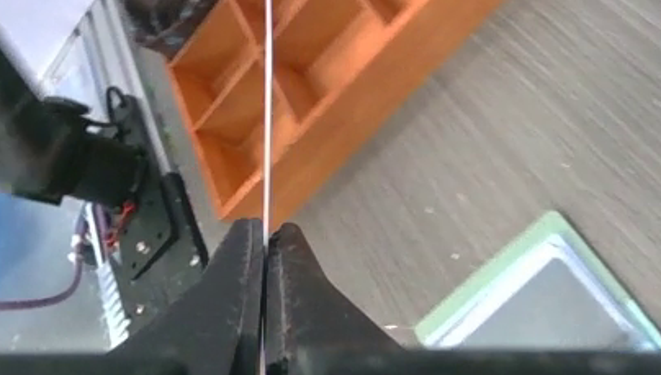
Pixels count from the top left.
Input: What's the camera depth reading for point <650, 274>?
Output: 33.5 centimetres
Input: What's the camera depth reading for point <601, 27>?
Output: 38.4 centimetres
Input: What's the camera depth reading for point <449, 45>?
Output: 44.2 centimetres
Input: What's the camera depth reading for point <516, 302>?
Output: 36.7 centimetres
